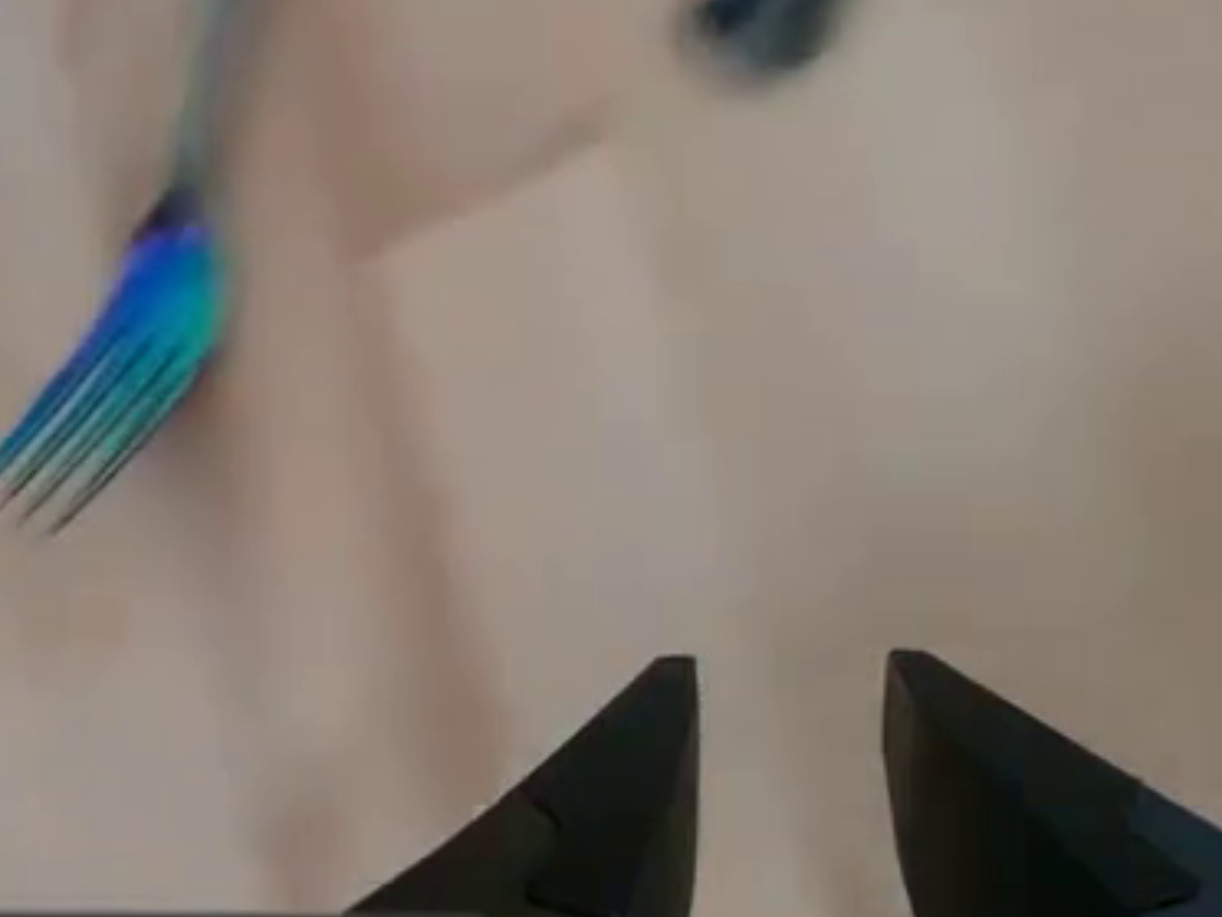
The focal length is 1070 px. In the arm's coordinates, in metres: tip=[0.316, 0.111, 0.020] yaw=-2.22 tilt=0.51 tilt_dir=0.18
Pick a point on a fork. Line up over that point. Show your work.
Fork: pixel (100, 409)
Where the gripper would land: (868, 651)
Offset right in the picture ≈ -0.125 m
Offset up in the picture ≈ 0.033 m
Picture right, in the arm's axes = (cos(yaw), sin(yaw)) = (cos(-2.22), sin(-2.22)) = (-0.605, -0.797)
Picture up, in the arm's axes = (-sin(yaw), cos(yaw)) = (0.797, -0.605)
Move = offset right × picture right + offset up × picture up = -0.125 × (-0.605, -0.797) + 0.033 × (0.797, -0.605) = (0.102, 0.080) m
Goal = tip + move = (0.316, 0.111) + (0.102, 0.080) = (0.418, 0.191) m
Distance to move = √(0.102² + 0.080²) = 0.130 m
Lined up to begin with (within 0.02 m)? 0.130 ≥ 0.02, so no
